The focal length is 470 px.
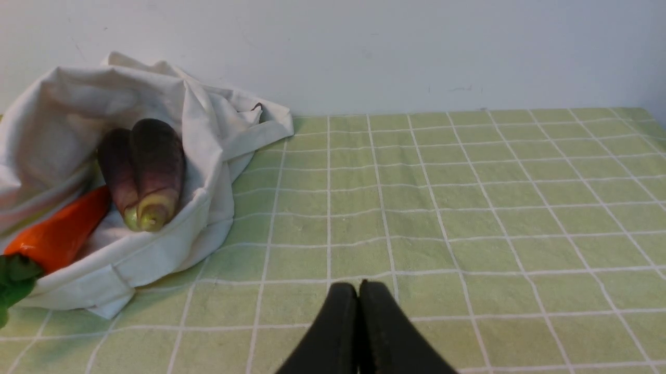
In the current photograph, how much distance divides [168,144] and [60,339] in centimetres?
16.4

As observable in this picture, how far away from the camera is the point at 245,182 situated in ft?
1.50

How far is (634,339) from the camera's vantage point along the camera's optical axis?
0.30 metres

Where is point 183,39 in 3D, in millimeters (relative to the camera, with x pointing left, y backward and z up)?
(170, -542, 175)

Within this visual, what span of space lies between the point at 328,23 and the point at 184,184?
26.0cm

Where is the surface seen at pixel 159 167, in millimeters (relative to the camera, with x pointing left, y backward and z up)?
(130, -355, 18)

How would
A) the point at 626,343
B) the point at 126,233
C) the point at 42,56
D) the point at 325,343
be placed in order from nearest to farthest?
the point at 325,343
the point at 626,343
the point at 126,233
the point at 42,56

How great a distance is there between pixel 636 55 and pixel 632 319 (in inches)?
14.14

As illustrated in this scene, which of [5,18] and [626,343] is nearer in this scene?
[626,343]

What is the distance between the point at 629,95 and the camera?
0.57 meters

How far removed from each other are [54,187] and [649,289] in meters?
0.47

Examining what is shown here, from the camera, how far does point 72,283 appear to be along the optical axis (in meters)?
0.29

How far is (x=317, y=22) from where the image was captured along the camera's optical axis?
0.52m

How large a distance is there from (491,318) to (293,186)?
0.22 m

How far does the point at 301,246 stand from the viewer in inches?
14.79

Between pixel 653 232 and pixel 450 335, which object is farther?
pixel 653 232

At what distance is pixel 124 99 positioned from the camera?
42.6 centimetres

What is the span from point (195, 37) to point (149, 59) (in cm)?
6.6

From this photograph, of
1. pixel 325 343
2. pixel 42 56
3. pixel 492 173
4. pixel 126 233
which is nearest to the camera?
pixel 325 343

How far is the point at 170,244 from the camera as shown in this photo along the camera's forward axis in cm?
32.2

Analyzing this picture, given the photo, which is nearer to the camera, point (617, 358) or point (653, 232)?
point (617, 358)

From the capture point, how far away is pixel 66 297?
29.9cm

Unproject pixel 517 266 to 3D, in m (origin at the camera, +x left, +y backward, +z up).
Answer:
(-0.139, -0.356, -0.056)
